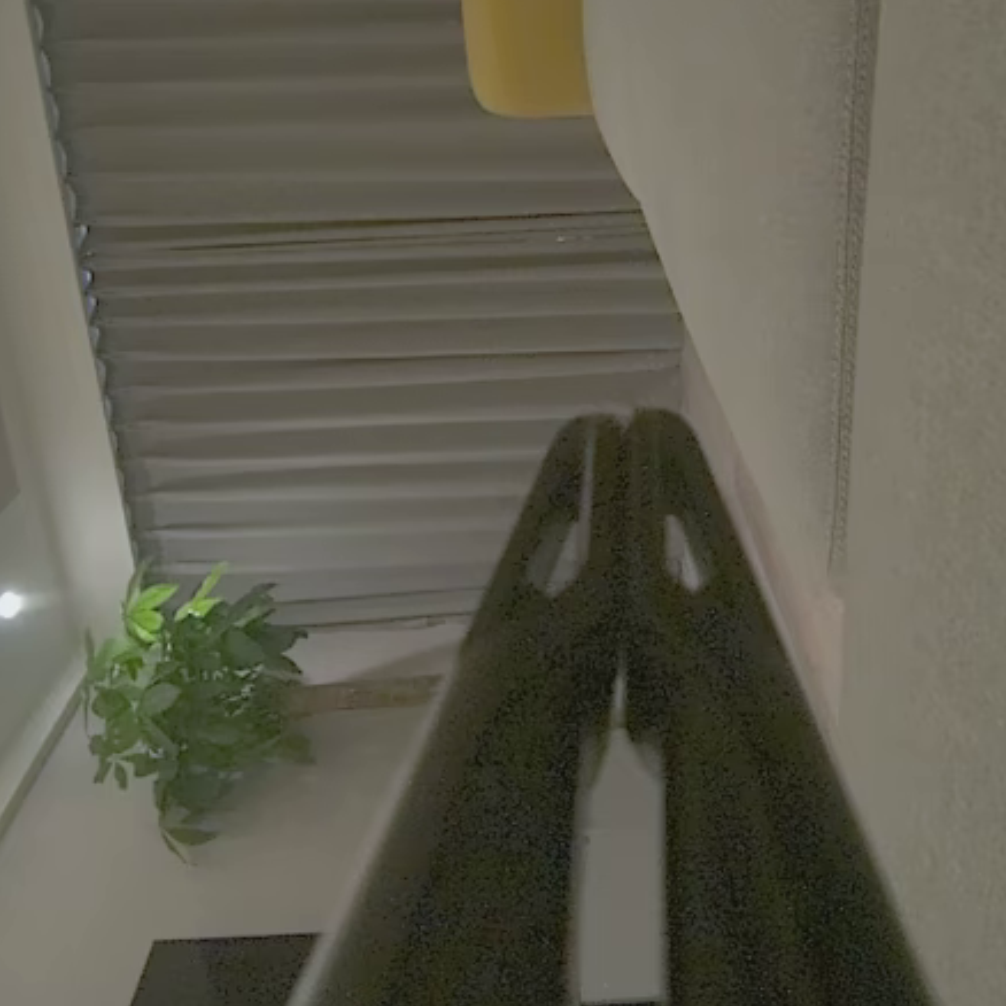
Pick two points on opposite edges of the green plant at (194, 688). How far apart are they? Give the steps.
Physical size ≈ 69.0 cm
Edge pixels: (94, 772), (274, 622)
Apparent size = √((274 − 94)² + (772 − 622)²) = 234 px
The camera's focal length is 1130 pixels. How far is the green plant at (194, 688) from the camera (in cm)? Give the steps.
Depth = focal length × physical size / apparent size = 1130 × 69.0 / 234 = 333.2 cm
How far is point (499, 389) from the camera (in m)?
4.070
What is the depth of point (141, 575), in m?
4.221
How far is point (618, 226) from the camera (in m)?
3.863
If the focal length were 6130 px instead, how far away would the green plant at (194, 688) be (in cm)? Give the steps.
Depth = focal length × physical size / apparent size = 6130 × 69.0 / 234 = 1807.6 cm
